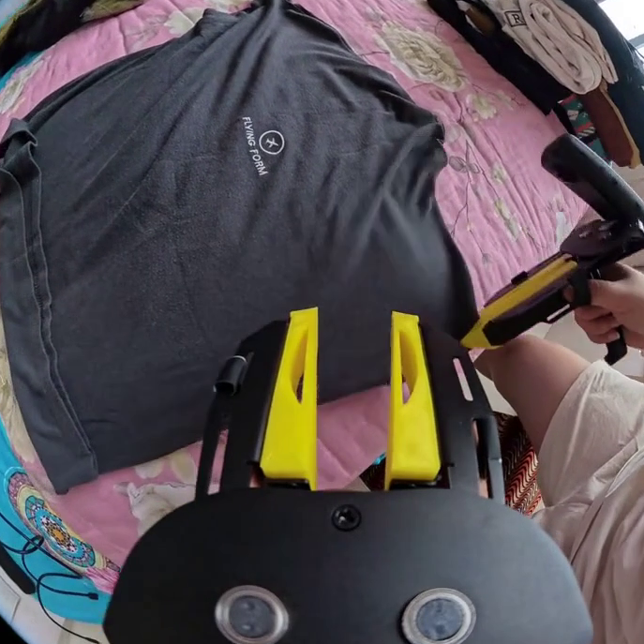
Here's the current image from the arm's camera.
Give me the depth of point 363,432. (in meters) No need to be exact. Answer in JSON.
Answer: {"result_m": 0.24}
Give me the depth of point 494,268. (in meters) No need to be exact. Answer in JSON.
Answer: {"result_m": 0.28}
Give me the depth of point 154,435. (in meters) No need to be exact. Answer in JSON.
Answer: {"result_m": 0.18}
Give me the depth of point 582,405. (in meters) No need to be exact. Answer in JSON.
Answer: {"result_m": 0.24}
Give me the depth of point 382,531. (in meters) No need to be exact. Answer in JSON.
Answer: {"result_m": 0.04}
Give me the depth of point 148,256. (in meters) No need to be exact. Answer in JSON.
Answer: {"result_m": 0.19}
